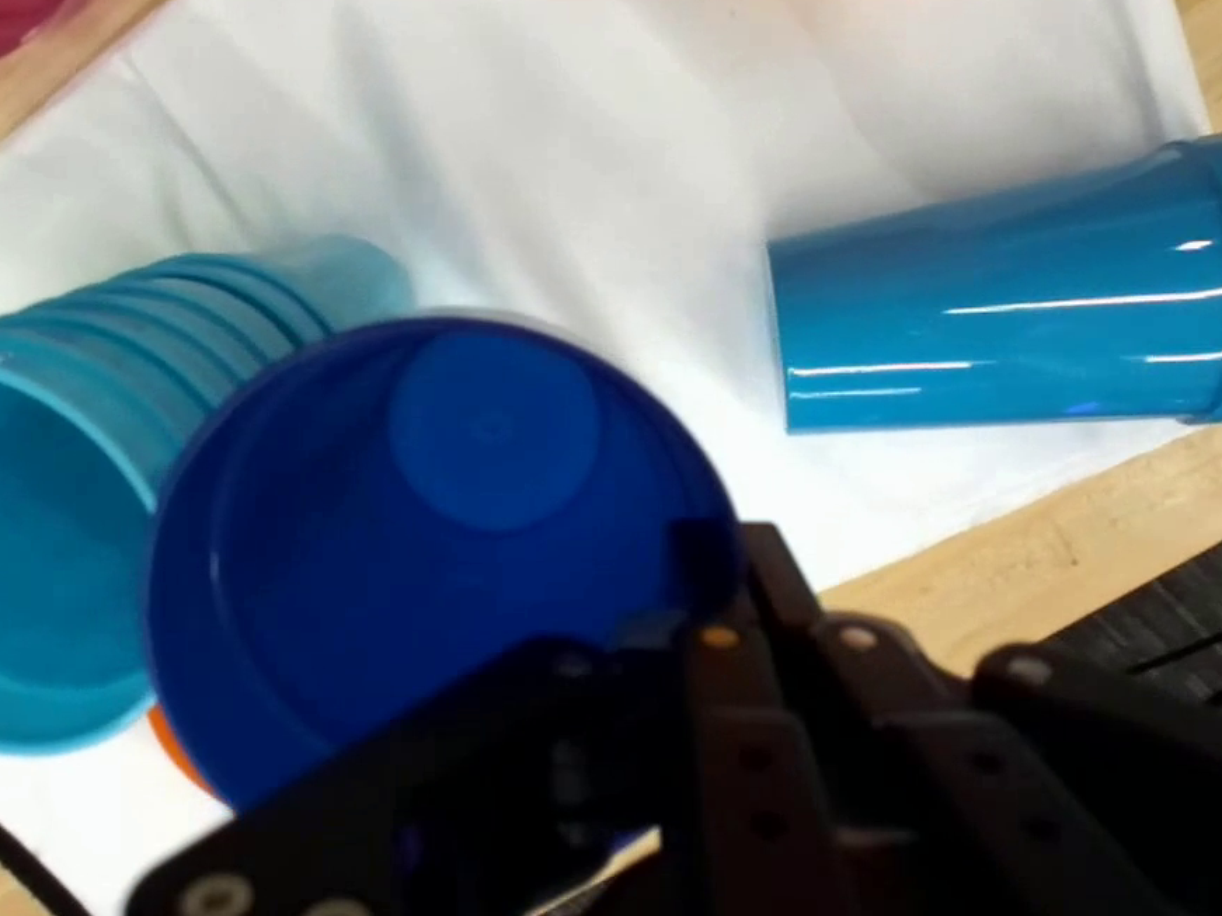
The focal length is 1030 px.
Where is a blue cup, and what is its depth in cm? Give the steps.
Location: (1137, 289)
Endpoints: (1055, 179), (1082, 416)
Span in pixels = sqrt((1082 - 1055)**2 + (416 - 179)**2) = 239 px
Physical span ~ 7.4 cm
Distance = focal length * physical span / span in pixels = 1030 * 7.4 / 239 = 31.9 cm
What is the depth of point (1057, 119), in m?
0.35
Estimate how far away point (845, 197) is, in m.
0.36
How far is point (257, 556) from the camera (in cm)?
19.8
